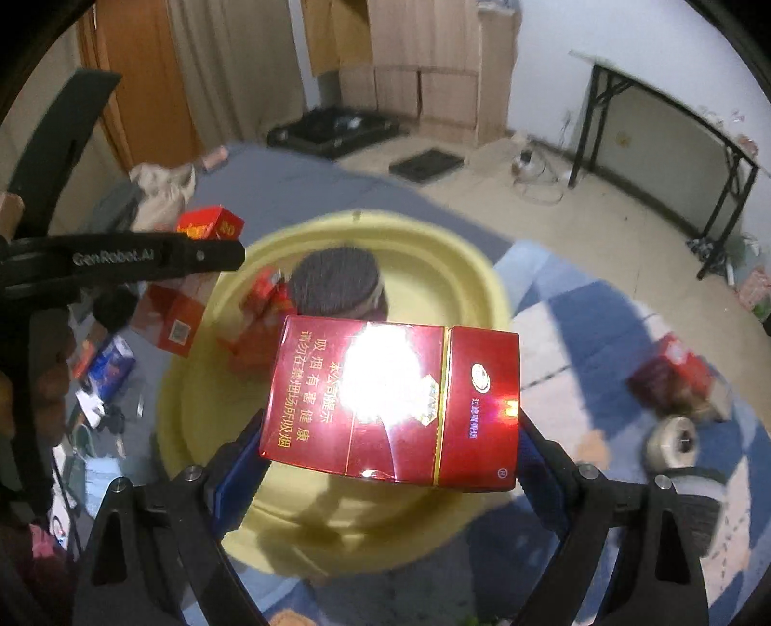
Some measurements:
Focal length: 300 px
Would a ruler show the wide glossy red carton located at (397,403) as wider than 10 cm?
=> no
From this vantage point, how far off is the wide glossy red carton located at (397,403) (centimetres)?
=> roughly 9.0 cm
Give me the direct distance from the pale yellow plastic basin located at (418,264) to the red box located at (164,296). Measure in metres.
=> roughly 0.203 m
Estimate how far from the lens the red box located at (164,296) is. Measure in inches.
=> roughly 5.7 in
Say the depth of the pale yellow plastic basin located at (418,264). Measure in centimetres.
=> roughly 26.1 cm
